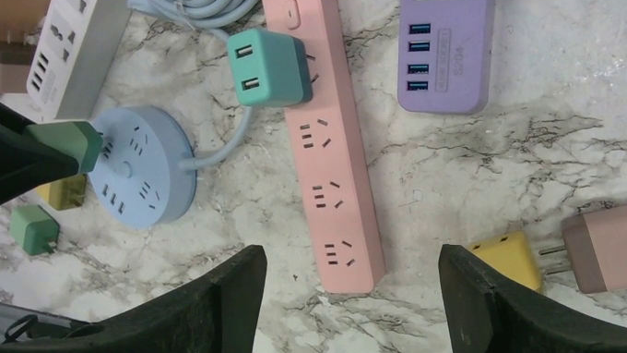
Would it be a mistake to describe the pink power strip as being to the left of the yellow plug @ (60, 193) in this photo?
yes
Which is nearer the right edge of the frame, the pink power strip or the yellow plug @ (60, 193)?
the pink power strip
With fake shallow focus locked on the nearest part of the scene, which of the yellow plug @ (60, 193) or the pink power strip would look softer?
the yellow plug
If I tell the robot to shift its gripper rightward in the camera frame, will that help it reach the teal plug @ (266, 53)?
no
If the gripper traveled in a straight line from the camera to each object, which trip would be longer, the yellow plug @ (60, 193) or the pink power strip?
the yellow plug
